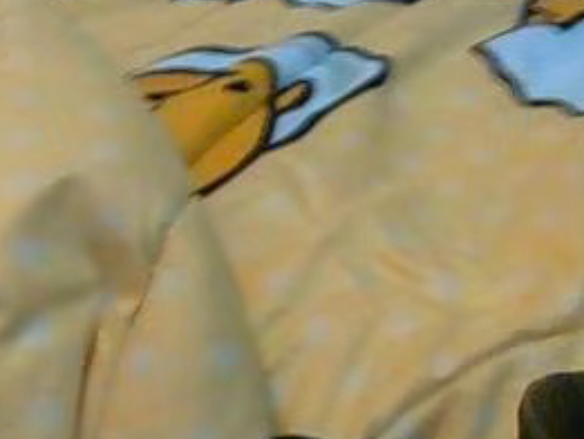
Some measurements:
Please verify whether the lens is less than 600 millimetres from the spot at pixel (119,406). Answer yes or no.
Yes.
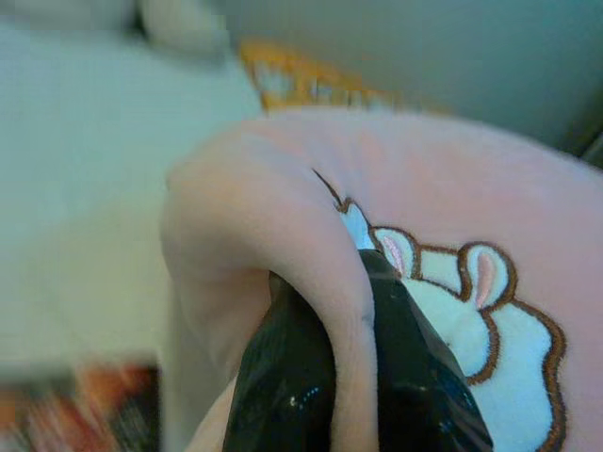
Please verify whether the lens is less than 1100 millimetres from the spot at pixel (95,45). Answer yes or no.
Yes.
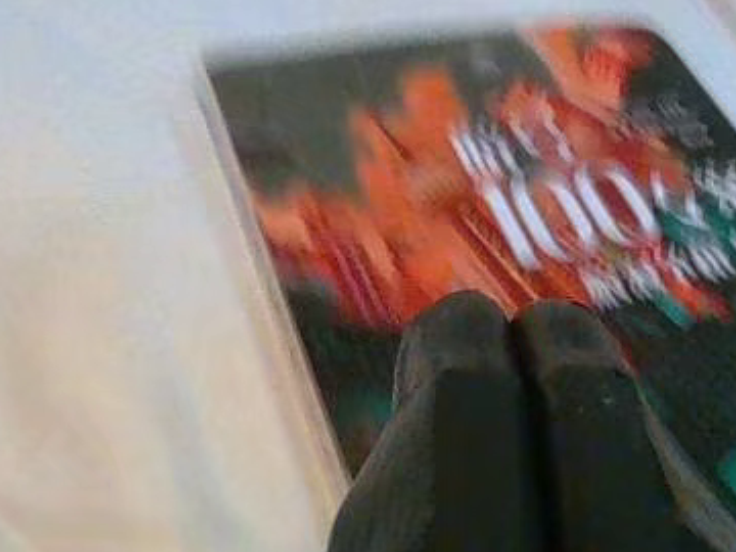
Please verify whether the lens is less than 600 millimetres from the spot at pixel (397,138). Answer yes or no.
Yes.
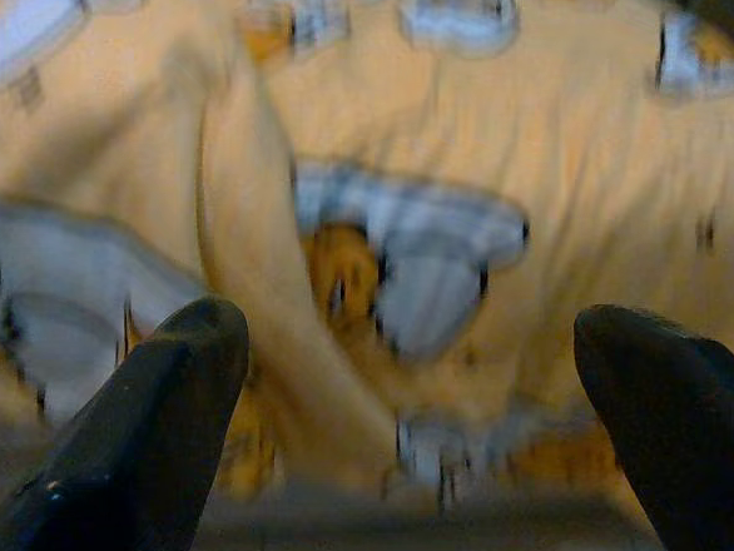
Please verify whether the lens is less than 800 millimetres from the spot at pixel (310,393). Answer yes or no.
Yes.
